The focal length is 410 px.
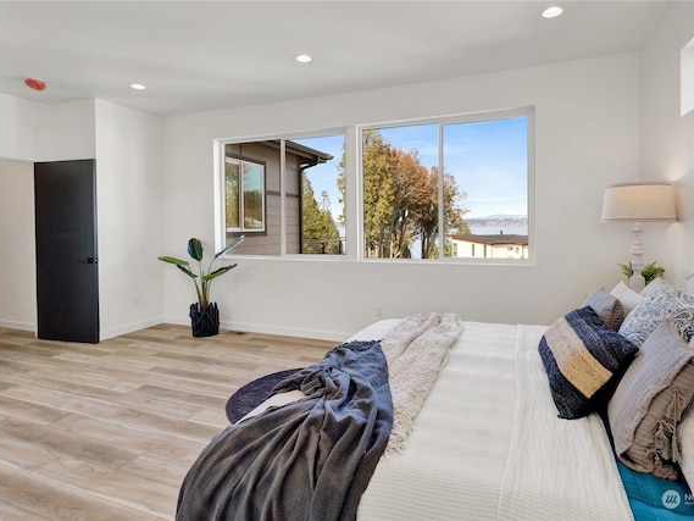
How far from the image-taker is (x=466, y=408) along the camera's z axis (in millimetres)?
1536

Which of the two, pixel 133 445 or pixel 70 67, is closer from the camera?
pixel 133 445

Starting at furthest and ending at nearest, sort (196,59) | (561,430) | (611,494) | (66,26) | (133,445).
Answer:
1. (196,59)
2. (66,26)
3. (133,445)
4. (561,430)
5. (611,494)

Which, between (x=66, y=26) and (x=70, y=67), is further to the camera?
(x=70, y=67)

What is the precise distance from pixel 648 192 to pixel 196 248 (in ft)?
14.7

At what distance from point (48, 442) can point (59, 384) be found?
110 centimetres

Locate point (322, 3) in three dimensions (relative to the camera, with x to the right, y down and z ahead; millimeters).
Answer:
(-155, -1670, 2691)

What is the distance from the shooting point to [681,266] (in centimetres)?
262

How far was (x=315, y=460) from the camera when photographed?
123 cm

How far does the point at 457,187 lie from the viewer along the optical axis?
416 centimetres

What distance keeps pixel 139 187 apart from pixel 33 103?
54.0 inches

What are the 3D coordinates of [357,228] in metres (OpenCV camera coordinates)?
(0.13, -0.35, 4.52)

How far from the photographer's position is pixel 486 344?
2313mm

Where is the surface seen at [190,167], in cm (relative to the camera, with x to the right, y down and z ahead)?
(-196, -117, 529)

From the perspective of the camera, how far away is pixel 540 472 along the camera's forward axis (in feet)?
3.66

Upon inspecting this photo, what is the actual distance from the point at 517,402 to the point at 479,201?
2.83 m

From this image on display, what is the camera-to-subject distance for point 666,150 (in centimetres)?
282

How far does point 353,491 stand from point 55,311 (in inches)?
199

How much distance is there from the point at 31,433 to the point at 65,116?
12.1 feet

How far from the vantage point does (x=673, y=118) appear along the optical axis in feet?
8.81

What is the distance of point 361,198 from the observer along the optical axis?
4536mm

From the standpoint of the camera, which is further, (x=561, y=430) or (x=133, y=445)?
(x=133, y=445)

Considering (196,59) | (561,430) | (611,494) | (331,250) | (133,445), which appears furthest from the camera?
(331,250)
